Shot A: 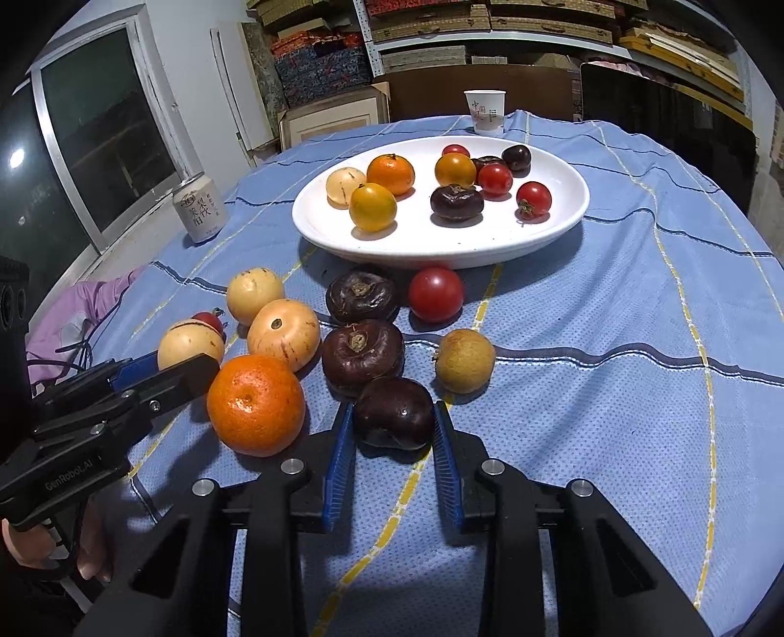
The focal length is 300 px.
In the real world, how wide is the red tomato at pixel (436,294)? ~3.0 cm
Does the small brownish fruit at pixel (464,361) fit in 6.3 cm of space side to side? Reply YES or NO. YES
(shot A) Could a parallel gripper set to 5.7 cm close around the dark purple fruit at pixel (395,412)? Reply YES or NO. YES
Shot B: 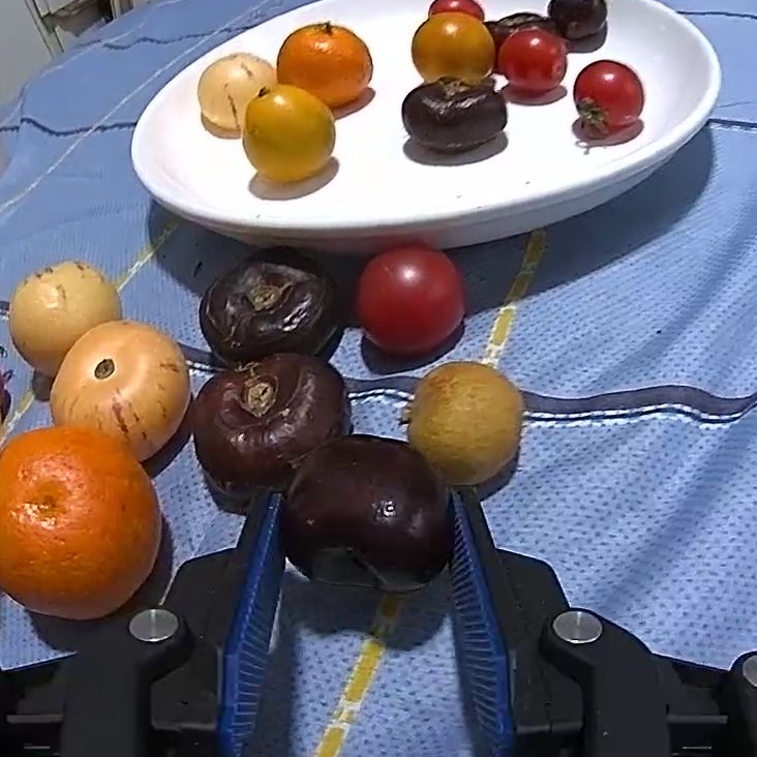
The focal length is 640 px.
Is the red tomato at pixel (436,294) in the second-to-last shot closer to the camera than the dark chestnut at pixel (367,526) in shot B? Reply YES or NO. NO
